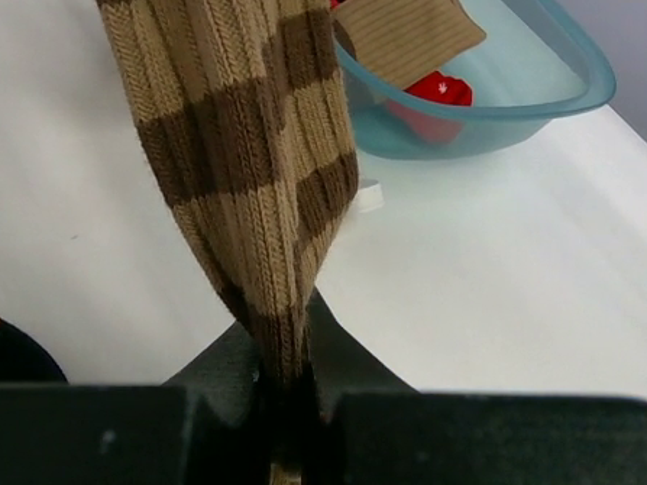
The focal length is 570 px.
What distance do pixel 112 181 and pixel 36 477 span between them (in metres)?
0.274

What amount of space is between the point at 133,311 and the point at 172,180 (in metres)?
0.182

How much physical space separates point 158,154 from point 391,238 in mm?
280

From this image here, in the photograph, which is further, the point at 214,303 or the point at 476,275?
the point at 476,275

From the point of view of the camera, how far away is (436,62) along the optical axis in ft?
1.386

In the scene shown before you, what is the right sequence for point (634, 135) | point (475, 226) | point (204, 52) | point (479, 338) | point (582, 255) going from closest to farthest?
1. point (204, 52)
2. point (479, 338)
3. point (475, 226)
4. point (582, 255)
5. point (634, 135)

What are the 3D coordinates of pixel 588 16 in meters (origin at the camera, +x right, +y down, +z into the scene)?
(0.335, -0.286, 0.721)

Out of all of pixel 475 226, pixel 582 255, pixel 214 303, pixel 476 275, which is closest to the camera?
pixel 214 303

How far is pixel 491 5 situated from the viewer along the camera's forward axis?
1.617 feet

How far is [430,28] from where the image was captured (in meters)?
0.415

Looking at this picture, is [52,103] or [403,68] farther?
[403,68]

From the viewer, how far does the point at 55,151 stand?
0.281m

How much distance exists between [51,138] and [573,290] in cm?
34.8

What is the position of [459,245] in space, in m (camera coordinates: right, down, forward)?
(0.089, 0.002, 0.378)

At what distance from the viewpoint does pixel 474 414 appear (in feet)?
0.114

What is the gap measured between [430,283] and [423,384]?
69mm

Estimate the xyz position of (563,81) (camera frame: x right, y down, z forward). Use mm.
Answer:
(184, -123, 437)

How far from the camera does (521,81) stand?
47.1 centimetres

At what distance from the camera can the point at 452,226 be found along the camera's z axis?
1.265 ft

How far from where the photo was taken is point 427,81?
1.454 feet

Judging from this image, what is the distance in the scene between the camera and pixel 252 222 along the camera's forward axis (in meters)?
0.081

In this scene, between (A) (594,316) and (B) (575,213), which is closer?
(A) (594,316)
